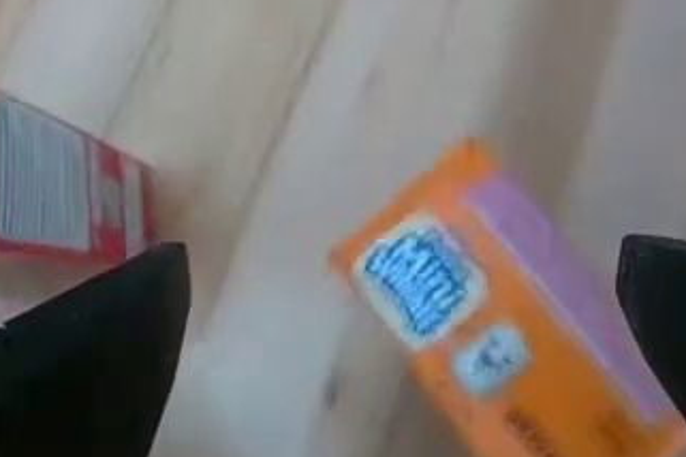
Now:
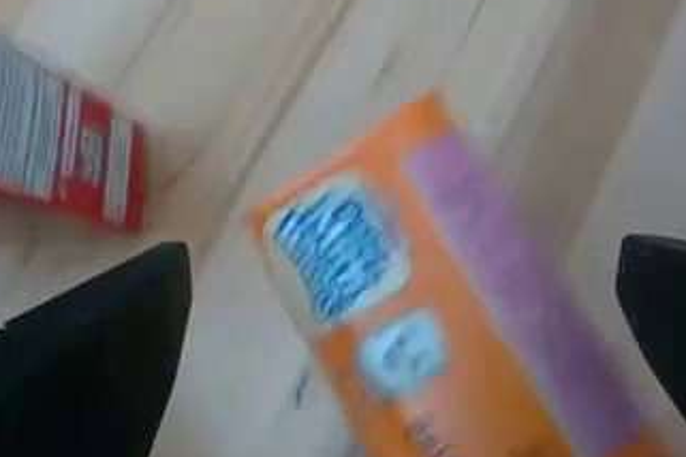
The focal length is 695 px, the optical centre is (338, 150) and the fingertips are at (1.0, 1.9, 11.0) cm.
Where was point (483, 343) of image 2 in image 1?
[557, 344]
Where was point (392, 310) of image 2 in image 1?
[477, 323]
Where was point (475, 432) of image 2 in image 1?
[560, 416]
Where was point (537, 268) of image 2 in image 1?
[587, 277]
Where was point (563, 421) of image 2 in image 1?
[626, 399]
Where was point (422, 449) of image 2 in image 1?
[517, 435]
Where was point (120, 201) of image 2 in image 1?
[137, 240]
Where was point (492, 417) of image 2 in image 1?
[572, 402]
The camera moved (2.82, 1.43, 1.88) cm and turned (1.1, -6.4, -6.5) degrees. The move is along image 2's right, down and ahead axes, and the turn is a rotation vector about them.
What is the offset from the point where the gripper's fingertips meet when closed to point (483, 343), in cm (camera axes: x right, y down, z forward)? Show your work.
Same point in image 1: (557, 344)
Lens distortion: small
With the camera's turn undone = (557, 344) rotated by (-1.1, 6.4, 6.5) degrees = (622, 396)
Disparity in x = 622 - 483 = 139 px
Pixels from centre = 622 - 338 = 284 px
Depth = (focal length × move right - pixels from centre × move ahead) / disparity = (695 × 2.82 - 284 × 1.88) / 139 = (1959.9 - 533.92) / 139 = 1425.98 / 139 = 10.3 cm
Right of the camera = (x - centre x) × depth / focal length = (483 - 338) × 10.3 / 695 = 2.1 cm
Down from the camera = (y - centre y) × depth / focal length = (343 - 150) × 10.3 / 695 = 2.9 cm
From the fingertips = (right, down, depth) - fingertips = (2.1, 2.9, 10.3) - (1.0, 1.9, 11.0) = (1.1, 1.0, -0.7) cm
Between the fingers? yes
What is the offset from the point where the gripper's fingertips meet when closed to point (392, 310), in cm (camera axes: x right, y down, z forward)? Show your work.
Same point in image 1: (477, 323)
Lens distortion: small
With the camera's turn undone = (477, 323) rotated by (-1.1, 6.4, 6.5) degrees = (538, 362)
Disparity in x = 538 - 392 = 146 px
Pixels from centre = 538 - 338 = 200 px
Depth = (focal length × move right - pixels from centre × move ahead) / disparity = (695 × 2.82 - 200 × 1.88) / 146 = (1959.9 - 376) / 146 = 1583.9 / 146 = 10.8 cm
Right of the camera = (x - centre x) × depth / focal length = (392 - 338) × 10.8 / 695 = 0.8 cm
Down from the camera = (y - centre y) × depth / focal length = (310 - 150) × 10.8 / 695 = 2.5 cm
From the fingertips = (right, down, depth) - fingertips = (0.8, 2.5, 10.8) - (1.0, 1.9, 11.0) = (-0.2, 0.6, -0.2) cm
Between the fingers? yes
